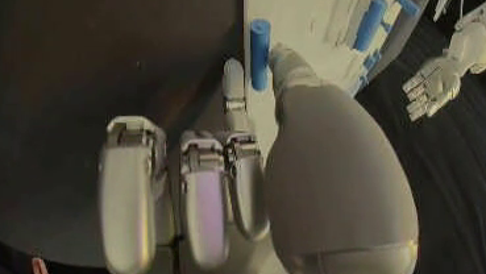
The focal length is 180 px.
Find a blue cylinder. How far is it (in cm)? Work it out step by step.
Location: (260, 53)
Edges: (260, 19), (260, 91)
Size in the image = 91 - 19 = 72 px
Actual size: about 5.1 cm
Depth = focal length * actual size / size in the image = 180 * 5.1 / 72 = 12.7 cm
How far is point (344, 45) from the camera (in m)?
0.238
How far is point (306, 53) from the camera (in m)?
0.192
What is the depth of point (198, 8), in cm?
9.6
